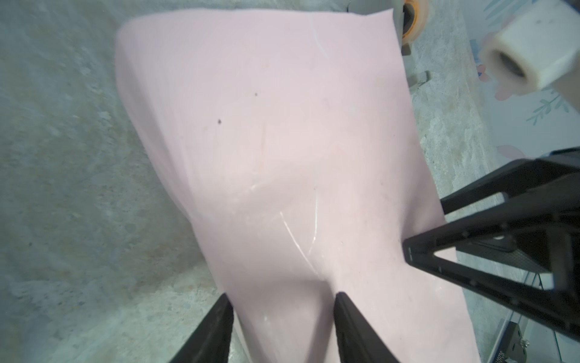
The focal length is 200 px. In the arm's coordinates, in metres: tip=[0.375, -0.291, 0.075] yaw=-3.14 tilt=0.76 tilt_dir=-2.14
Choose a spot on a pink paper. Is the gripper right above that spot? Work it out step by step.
Pink paper: at (266, 100)
Spot straight below the gripper: (243, 271)
Offset right in the picture ≈ -0.019 m (measured in the arm's xy plane; from this camera angle, the point appears right of the landing spot)
Offset up in the picture ≈ 0.078 m
Picture right, in the arm's axes = (cos(yaw), sin(yaw)) = (cos(-3.14), sin(-3.14)) = (-1.000, -0.002)
Picture up, in the arm's axes = (-sin(yaw), cos(yaw)) = (0.002, -1.000)
Move = offset right × picture right + offset up × picture up = -0.019 × (-1.000, -0.002) + 0.078 × (0.002, -1.000) = (0.019, -0.078) m
Goal = tip + move = (0.375, -0.291) + (0.019, -0.078) = (0.394, -0.369) m
Distance to move = √(0.019² + (-0.078)²) = 0.080 m
Lined up (within 0.02 m)? 0.080 ≥ 0.02, so no
